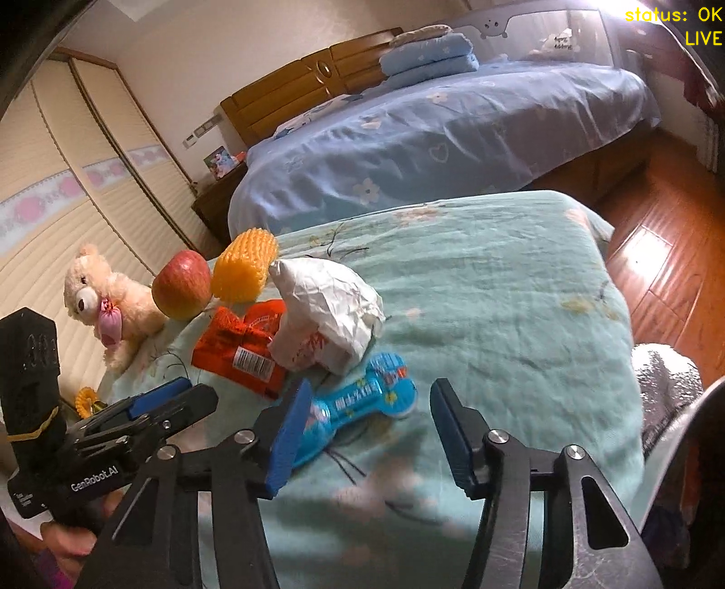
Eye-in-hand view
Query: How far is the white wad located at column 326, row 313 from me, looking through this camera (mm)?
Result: ~134mm.
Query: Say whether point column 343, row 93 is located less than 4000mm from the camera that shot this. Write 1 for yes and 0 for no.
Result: 1
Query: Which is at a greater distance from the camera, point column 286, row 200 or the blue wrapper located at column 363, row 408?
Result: Point column 286, row 200.
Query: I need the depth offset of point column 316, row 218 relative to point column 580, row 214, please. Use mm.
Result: ~223mm.
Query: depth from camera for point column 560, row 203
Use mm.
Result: ~167mm.
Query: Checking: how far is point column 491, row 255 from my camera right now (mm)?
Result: ~165mm.
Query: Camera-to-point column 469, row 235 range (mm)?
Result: ~186mm.
